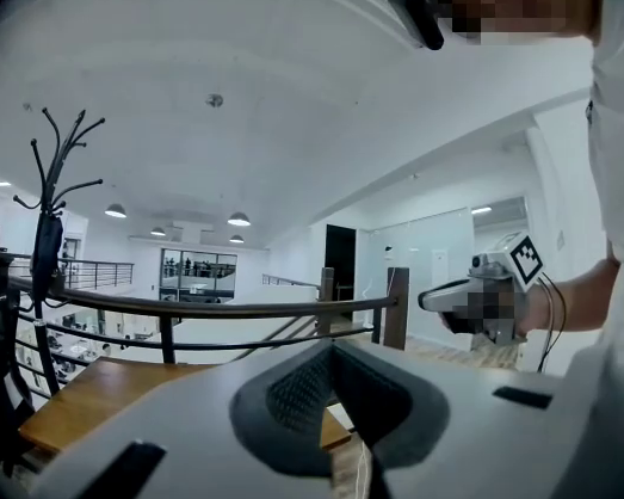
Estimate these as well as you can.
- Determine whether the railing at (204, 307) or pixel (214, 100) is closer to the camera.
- The railing at (204, 307)
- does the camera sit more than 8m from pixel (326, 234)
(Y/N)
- N
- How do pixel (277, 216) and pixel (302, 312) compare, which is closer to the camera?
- Pixel (302, 312)
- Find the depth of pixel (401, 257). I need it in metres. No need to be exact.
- ~3.7m
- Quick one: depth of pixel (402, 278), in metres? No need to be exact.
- ~1.5m
